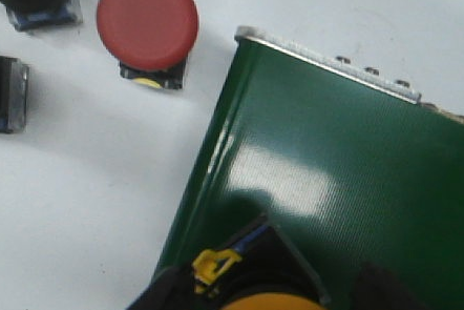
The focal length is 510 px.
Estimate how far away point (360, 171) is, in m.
0.217
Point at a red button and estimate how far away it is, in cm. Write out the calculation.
Pixel: (146, 11)
Opposite edges: (97, 21), (197, 21)
Size in pixels = 197 - 97 = 100 px
Actual size ≈ 3.8 cm
Depth = focal length · actual size / size in pixels = 510 · 3.8 / 100 = 19.4 cm
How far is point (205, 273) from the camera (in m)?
0.145
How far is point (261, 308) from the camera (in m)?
0.115
